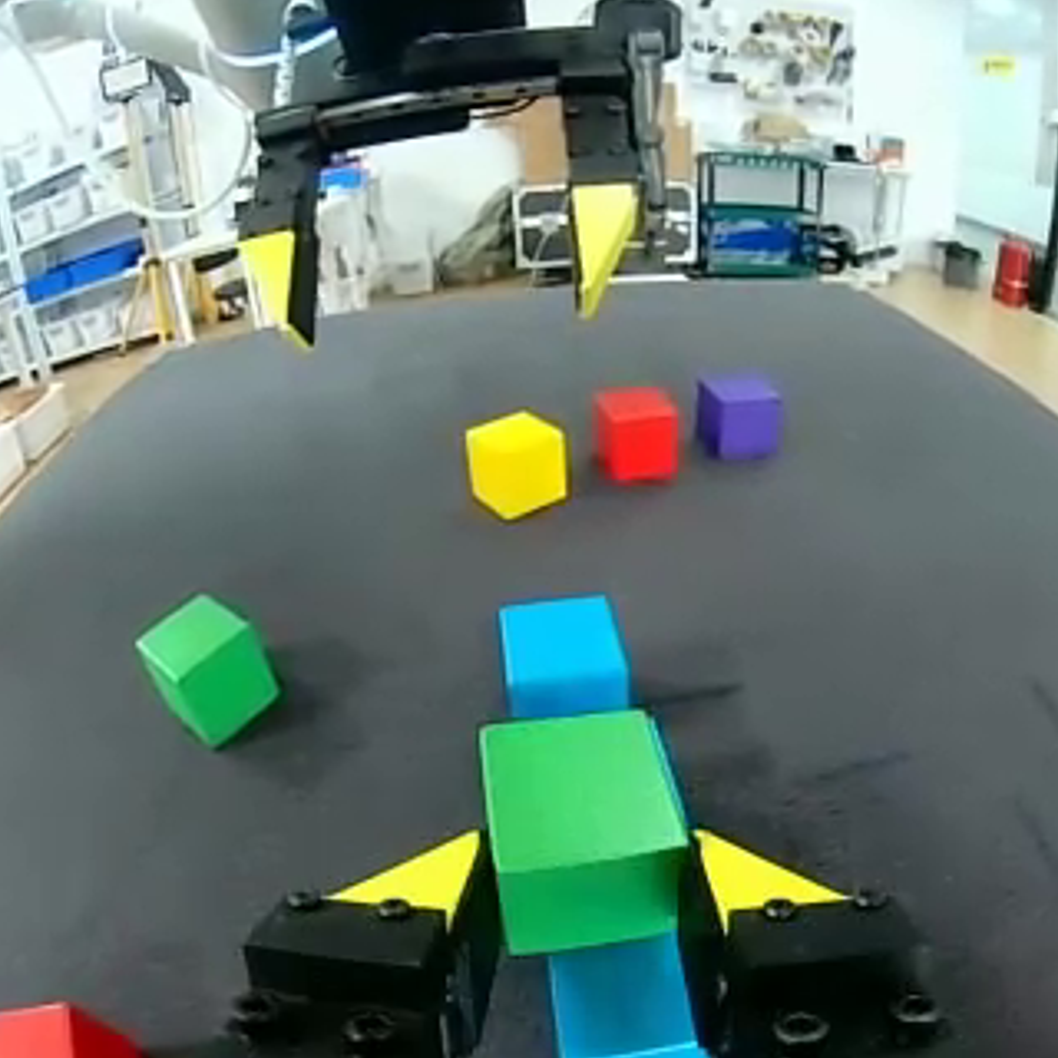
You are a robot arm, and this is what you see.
Q: Tell me which of the yellow cube near (517, 464) and the small matte green cube near (583, 821) sits nearer to the lens.
A: the small matte green cube
Q: Find the true width of the yellow cube near (517, 464).
A: 4.1cm
Q: I'd like to know the distance between the yellow cube near (517, 464) and the small matte green cube near (583, 821).
A: 19.8cm
